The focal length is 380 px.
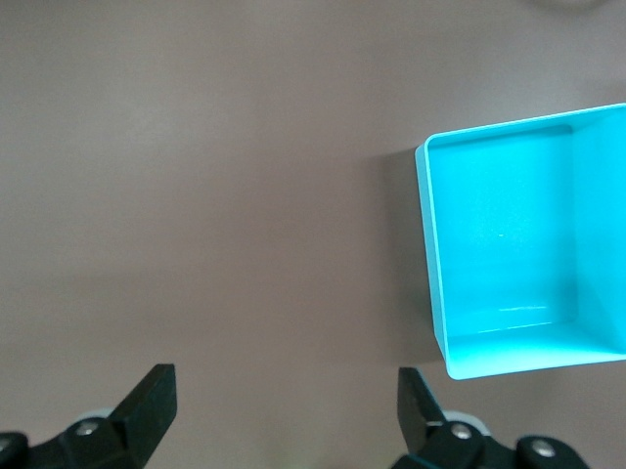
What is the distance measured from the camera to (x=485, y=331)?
1.936ft

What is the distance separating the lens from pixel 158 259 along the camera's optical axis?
0.583m

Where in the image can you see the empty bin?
(429,254)

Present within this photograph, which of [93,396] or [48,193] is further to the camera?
[93,396]

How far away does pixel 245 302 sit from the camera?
1.941 feet

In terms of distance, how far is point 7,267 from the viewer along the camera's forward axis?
23.39 inches

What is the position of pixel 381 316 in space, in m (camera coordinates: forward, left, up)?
(0.589, -0.104, -0.125)

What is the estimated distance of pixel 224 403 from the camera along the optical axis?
626 mm

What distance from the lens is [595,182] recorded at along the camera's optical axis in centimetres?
50.9

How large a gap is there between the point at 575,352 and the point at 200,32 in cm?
67.6

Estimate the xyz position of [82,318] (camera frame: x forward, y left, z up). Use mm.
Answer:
(606, 376, -133)

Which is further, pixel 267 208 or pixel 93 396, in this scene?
pixel 93 396

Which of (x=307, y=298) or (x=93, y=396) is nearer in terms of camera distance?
(x=307, y=298)

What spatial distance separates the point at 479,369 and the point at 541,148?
12.74 inches

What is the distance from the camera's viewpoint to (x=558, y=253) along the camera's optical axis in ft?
1.845

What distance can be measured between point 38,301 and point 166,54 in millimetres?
439

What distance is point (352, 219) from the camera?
562 millimetres

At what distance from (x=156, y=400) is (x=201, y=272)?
46.9 cm
